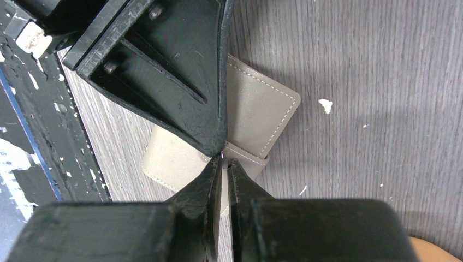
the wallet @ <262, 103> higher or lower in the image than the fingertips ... higher
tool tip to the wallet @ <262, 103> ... 4cm
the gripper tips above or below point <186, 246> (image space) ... above
